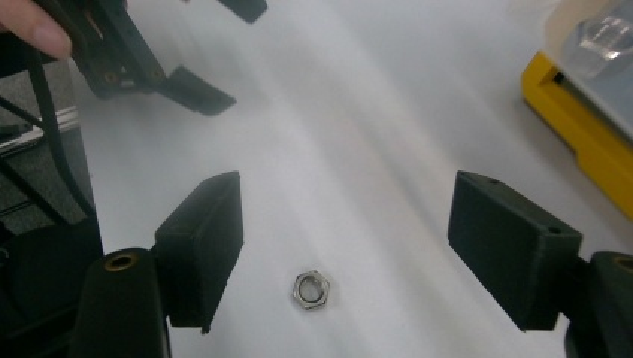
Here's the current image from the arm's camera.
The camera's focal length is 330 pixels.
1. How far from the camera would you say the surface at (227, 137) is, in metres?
0.255
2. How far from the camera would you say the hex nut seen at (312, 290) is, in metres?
0.203
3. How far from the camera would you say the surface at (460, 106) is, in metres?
0.268
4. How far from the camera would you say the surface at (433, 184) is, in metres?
0.237
